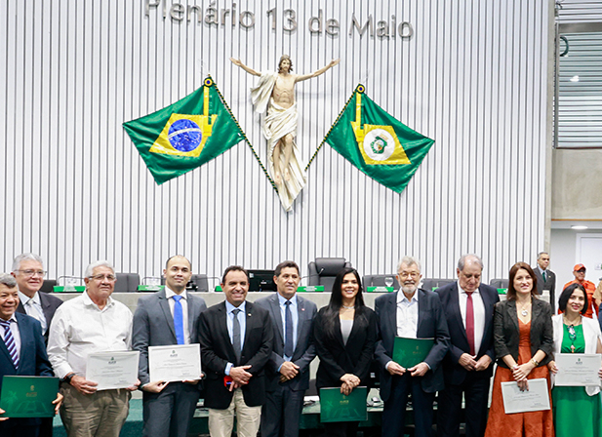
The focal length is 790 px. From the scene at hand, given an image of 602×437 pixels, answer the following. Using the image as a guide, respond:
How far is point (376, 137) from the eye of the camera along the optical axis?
1086 centimetres

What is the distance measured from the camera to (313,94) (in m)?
10.9

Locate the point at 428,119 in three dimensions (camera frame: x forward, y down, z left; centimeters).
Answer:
(1094, -136, -177)

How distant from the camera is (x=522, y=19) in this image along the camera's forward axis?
11.0m

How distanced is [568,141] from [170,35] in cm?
572

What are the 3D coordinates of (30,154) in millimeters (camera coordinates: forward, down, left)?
(9925, -748, 3216)

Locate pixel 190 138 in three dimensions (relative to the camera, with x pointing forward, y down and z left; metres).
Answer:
(10.48, -1.02, 1.40)

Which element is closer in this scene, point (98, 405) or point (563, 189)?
point (98, 405)

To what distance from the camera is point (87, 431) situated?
4962mm

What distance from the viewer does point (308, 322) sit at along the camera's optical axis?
5554 millimetres

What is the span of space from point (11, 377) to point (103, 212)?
225 inches

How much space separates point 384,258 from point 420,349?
18.0 ft

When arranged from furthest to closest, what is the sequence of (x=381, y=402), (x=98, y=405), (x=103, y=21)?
(x=103, y=21) → (x=381, y=402) → (x=98, y=405)

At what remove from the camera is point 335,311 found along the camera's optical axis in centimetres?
552

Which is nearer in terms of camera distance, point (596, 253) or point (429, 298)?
point (429, 298)

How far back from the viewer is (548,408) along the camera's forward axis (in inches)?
211

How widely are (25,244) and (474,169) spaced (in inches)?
231

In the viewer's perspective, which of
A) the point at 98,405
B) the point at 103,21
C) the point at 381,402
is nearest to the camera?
the point at 98,405

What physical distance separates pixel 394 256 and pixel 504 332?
17.9 feet

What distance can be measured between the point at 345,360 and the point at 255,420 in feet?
2.44

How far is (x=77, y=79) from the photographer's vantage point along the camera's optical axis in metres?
10.2

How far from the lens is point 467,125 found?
10.9 m

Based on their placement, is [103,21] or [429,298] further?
[103,21]
